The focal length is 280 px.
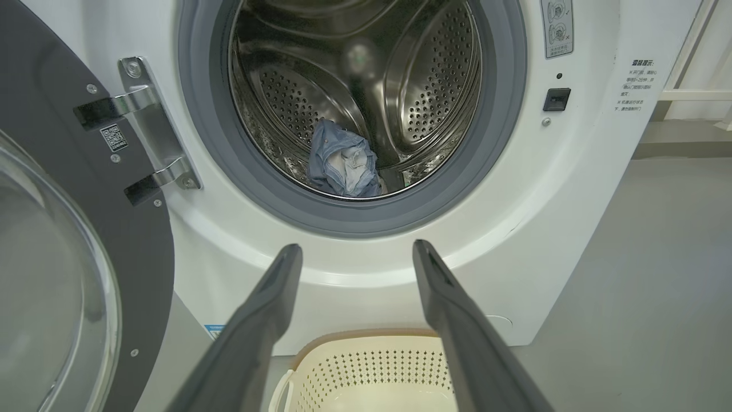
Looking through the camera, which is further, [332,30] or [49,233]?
[332,30]

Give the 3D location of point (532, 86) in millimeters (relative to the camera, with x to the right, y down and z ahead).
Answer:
(154, -105, 252)

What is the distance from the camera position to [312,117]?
616 mm

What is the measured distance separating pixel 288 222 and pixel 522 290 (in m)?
0.334

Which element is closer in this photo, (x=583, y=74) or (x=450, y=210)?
(x=583, y=74)

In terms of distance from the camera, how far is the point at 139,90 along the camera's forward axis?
0.239m

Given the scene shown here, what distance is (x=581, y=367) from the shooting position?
1.508 feet

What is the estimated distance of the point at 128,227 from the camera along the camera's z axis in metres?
0.234

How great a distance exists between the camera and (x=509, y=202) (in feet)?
1.051

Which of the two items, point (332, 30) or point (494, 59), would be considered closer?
point (494, 59)

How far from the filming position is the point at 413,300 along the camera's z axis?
0.404 metres

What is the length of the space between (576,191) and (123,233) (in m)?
0.433

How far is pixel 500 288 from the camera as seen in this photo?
38.9 centimetres

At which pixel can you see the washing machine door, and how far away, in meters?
(68, 228), 0.193 meters

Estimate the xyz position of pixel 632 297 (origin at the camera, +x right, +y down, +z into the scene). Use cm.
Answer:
(55.2, 20.0, 55.4)

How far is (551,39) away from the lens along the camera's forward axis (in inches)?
9.03

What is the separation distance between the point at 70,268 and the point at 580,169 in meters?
0.459

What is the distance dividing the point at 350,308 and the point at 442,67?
0.483 metres
